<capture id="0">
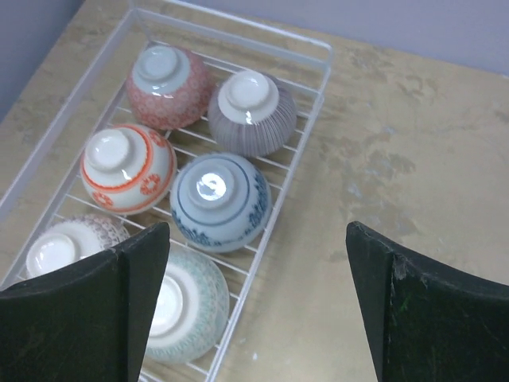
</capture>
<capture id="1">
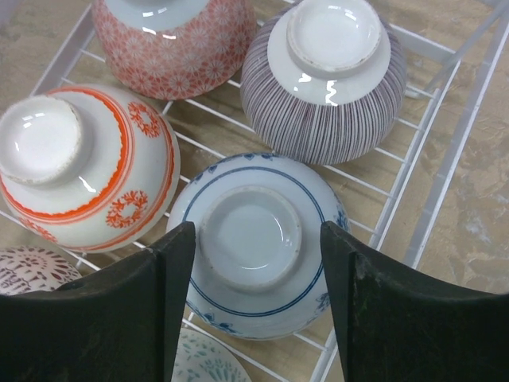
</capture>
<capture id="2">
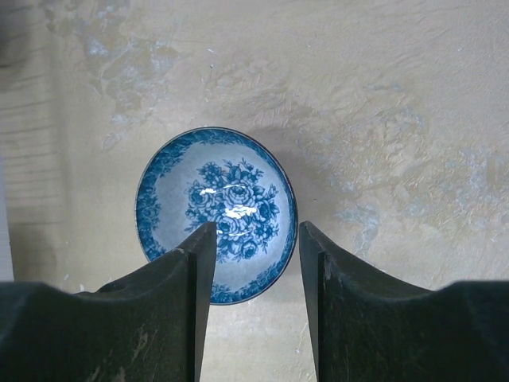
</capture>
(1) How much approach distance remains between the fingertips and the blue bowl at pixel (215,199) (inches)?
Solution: 3
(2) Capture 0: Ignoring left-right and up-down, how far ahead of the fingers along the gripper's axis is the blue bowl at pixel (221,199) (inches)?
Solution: 4
